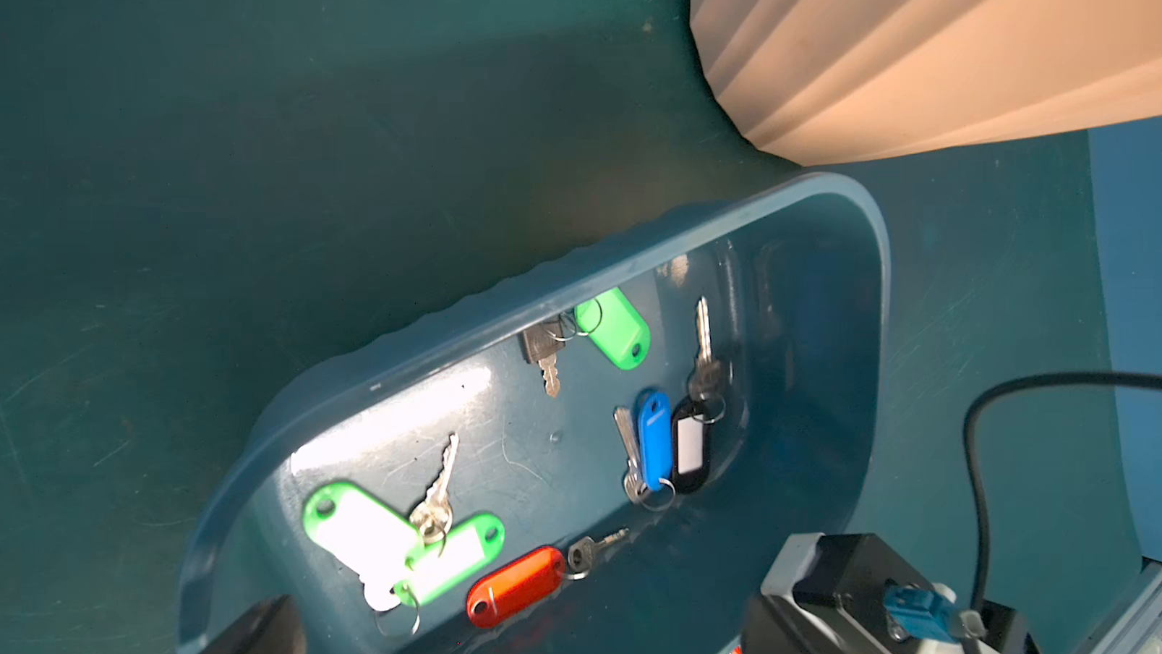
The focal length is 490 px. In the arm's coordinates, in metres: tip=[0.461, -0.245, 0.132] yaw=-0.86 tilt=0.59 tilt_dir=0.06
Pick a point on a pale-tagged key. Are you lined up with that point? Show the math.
Pale-tagged key: pixel (431, 517)
Spot straight below the gripper: (417, 449)
Gap right in the image ≈ 0.006 m
Gap up in the image ≈ -0.027 m
Image right, in the arm's axes = (cos(yaw), sin(yaw)) = (cos(-0.86), sin(-0.86)) = (0.652, -0.758)
Image up, in the arm's axes = (-sin(yaw), cos(yaw)) = (0.758, 0.652)
Move = gap right × image right + gap up × image up = 0.006 × (0.652, -0.758) + (-0.027) × (0.758, 0.652) = (-0.017, -0.022) m
New position = tip + move = (0.461, -0.245) + (-0.017, -0.022) = (0.444, -0.267) m
Length of the move = √((-0.017)² + (-0.022)²) = 0.028 m
Lined up (within 0.02 m)? 0.028 ≥ 0.02, so no
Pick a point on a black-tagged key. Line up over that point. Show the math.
Black-tagged key: pixel (691, 430)
Spot straight below the gripper: (417, 449)
Gap right in the image ≈ 0.138 m
Gap up in the image ≈ -0.004 m
Image right, in the arm's axes = (cos(yaw), sin(yaw)) = (cos(-0.86), sin(-0.86)) = (0.652, -0.758)
Image up, in the arm's axes = (-sin(yaw), cos(yaw)) = (0.758, 0.652)
Move = gap right × image right + gap up × image up = 0.138 × (0.652, -0.758) + (-0.004) × (0.758, 0.652) = (0.087, -0.107) m
New position = tip + move = (0.461, -0.245) + (0.087, -0.107) = (0.548, -0.352) m
Length of the move = √(0.087² + (-0.107)²) = 0.138 m
Already lined up (within 0.02 m)? 0.138 ≥ 0.02, so no
